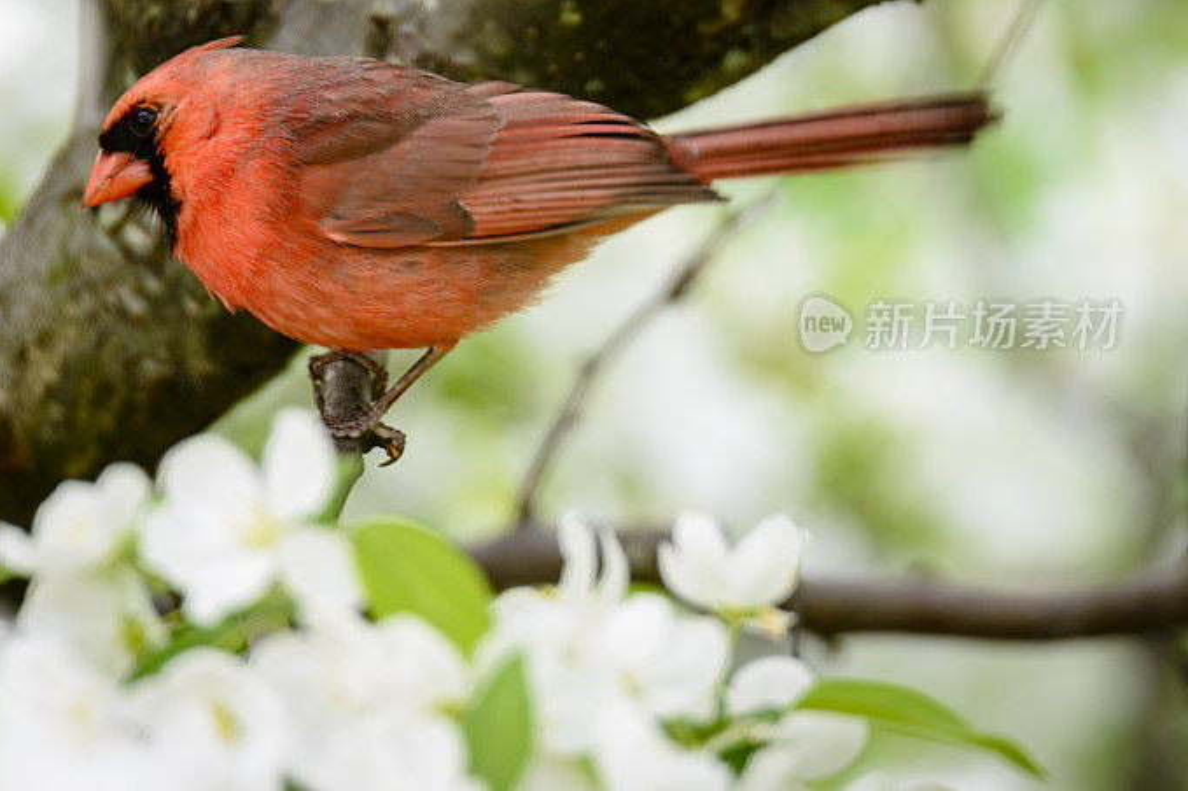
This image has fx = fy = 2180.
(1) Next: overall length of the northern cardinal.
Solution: ~0.202 m
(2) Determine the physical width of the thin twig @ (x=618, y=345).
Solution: ~0.005 m
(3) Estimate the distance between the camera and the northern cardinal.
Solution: ~0.494 m
